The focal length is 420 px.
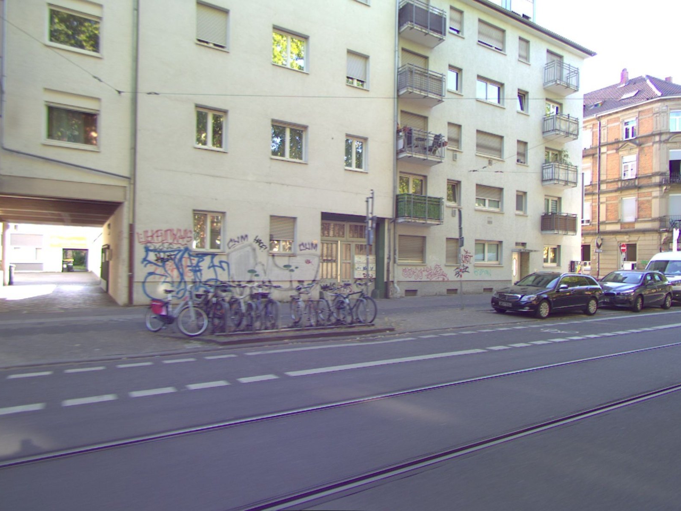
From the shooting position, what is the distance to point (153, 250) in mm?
13197

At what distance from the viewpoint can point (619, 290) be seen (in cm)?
1681

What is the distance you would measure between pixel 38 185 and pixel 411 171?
1457cm

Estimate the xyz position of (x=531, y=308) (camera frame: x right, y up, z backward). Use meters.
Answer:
(6.17, -1.66, -13.86)

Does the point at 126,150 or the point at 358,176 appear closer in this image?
the point at 126,150

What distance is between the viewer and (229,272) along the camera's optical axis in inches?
574

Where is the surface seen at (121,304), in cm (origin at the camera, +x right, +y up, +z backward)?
(-657, -142, -1223)

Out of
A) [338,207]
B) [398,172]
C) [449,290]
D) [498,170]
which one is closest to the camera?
[338,207]

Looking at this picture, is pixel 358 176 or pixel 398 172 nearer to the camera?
pixel 358 176

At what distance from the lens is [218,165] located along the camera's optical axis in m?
14.4

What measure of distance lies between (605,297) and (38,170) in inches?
808

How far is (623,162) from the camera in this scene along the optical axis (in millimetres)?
38584

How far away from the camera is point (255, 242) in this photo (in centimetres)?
1511

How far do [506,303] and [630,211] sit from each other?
1234 inches

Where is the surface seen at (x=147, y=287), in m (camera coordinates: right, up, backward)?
(-6.20, -0.99, -13.14)

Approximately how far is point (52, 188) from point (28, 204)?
4825 mm

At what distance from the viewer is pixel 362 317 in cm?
1081

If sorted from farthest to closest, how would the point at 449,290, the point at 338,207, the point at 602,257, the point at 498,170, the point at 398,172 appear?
the point at 602,257
the point at 498,170
the point at 449,290
the point at 398,172
the point at 338,207

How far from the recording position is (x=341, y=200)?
17.2m

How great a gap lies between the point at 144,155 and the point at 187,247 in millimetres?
3071

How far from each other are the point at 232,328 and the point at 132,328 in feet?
7.37

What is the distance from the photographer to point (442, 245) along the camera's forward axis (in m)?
20.7

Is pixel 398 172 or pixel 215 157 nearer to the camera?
pixel 215 157
